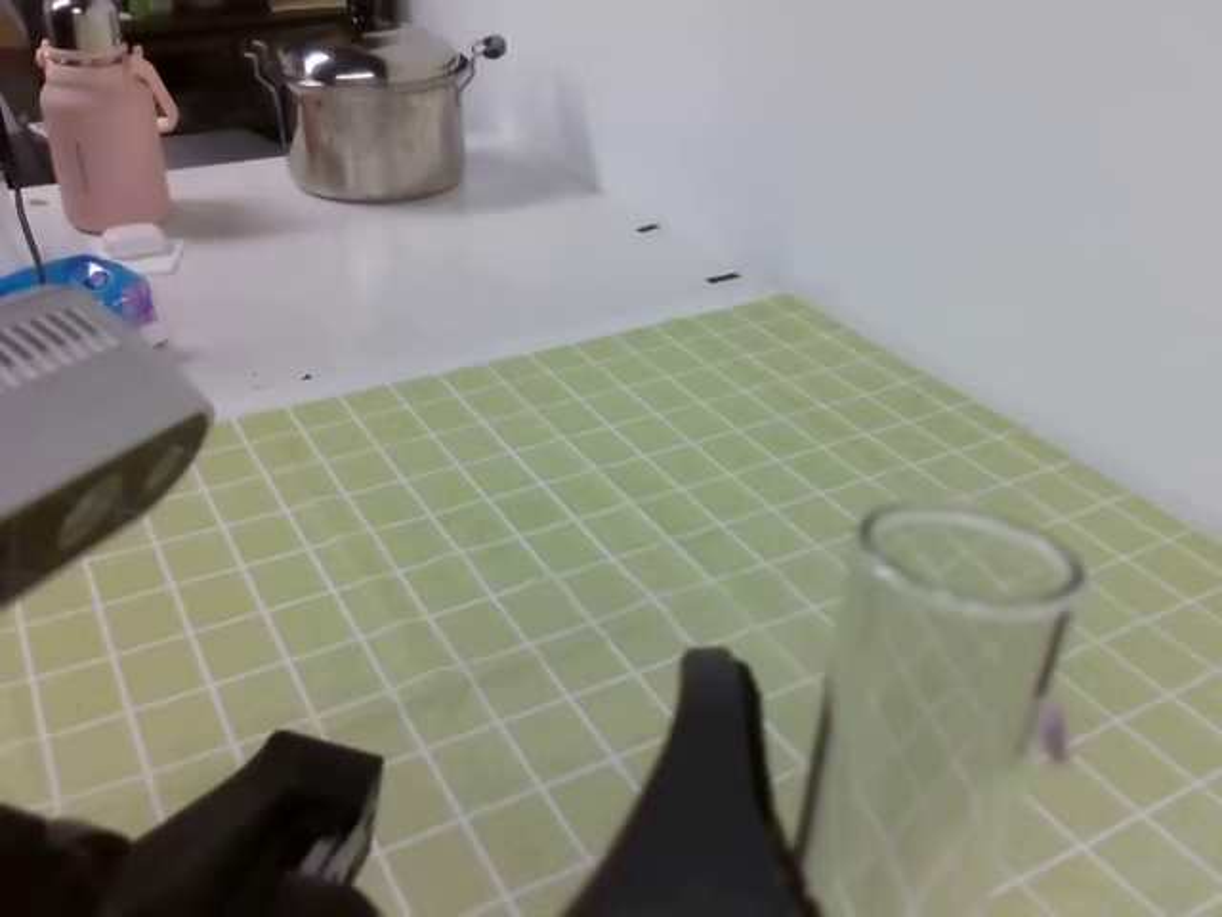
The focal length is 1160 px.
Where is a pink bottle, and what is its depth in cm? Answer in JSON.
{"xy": [107, 106], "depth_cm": 112.1}
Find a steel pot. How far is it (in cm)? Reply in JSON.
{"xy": [371, 109], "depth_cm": 121.7}
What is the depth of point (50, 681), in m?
0.594
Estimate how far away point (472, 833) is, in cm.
51.6
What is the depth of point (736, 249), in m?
1.101
